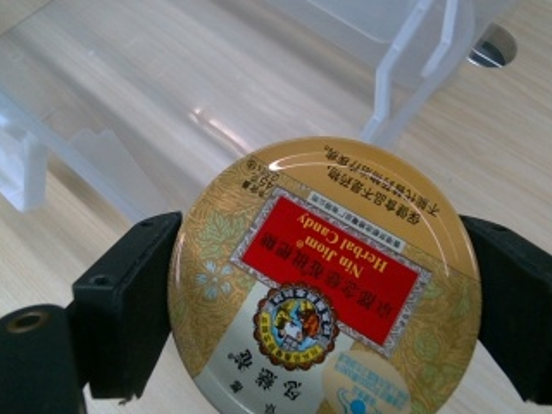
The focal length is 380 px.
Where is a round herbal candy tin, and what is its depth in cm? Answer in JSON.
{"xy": [323, 287], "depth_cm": 7.8}
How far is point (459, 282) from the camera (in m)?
0.079
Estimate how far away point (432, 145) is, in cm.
27.0
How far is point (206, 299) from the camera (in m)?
0.079
